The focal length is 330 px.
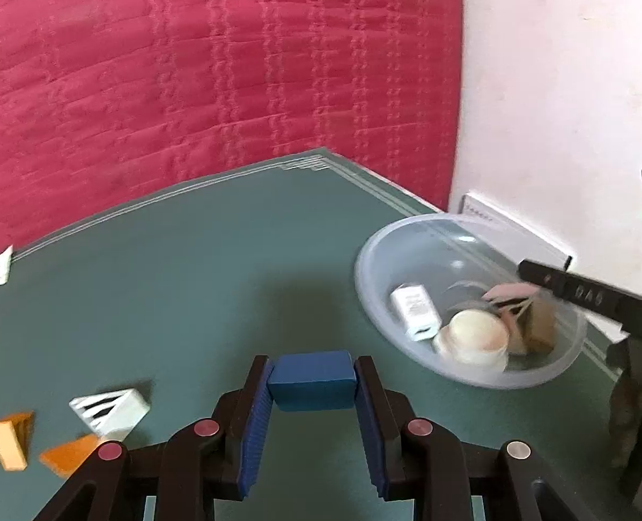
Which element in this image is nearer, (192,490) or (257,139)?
(192,490)

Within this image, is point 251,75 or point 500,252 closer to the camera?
point 500,252

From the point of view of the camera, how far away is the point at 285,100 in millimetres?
601

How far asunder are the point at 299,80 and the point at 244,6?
0.630 feet

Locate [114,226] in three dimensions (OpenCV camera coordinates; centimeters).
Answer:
(-31.4, -5.5, 43.2)

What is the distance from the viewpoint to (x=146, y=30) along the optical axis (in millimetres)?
395

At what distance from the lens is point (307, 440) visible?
0.640ft

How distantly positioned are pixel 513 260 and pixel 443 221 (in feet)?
0.308

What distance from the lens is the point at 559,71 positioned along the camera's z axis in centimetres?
55.1

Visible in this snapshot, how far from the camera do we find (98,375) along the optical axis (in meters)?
0.229

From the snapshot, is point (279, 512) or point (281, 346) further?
point (281, 346)

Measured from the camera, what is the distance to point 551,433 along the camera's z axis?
179 mm

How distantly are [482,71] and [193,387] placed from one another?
0.994 metres

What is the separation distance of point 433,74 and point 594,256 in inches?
24.99

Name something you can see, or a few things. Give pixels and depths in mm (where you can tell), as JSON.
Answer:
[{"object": "blue block", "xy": [311, 384], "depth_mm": 102}, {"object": "cream round tub", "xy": [472, 336], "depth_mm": 229}, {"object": "green table", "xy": [186, 288], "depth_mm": 319}, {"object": "white striped block", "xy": [110, 409], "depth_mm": 175}, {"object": "white charger", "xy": [414, 309], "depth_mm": 259}, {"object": "clear plastic bowl", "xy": [364, 251]}]

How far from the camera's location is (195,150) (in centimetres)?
55.7

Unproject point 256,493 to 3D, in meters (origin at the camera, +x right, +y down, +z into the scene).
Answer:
(-0.040, 0.143, 0.164)

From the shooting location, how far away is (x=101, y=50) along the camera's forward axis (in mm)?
371
